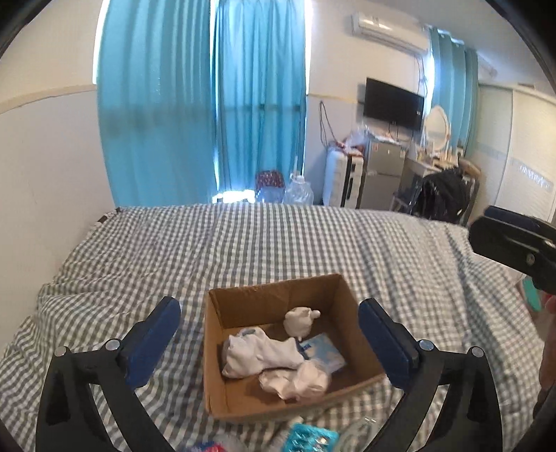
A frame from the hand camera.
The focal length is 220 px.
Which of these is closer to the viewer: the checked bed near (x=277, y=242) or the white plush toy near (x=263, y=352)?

The white plush toy.

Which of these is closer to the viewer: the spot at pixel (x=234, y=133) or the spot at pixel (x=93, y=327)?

The spot at pixel (x=93, y=327).

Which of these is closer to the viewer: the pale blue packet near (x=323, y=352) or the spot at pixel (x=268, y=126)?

The pale blue packet near (x=323, y=352).

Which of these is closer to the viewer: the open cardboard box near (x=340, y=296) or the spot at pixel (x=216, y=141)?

The open cardboard box near (x=340, y=296).

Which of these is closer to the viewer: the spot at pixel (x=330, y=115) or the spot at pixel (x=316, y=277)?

The spot at pixel (x=316, y=277).

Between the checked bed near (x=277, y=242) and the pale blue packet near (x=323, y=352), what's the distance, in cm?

29.0 centimeters.

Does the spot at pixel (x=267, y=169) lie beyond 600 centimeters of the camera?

No.

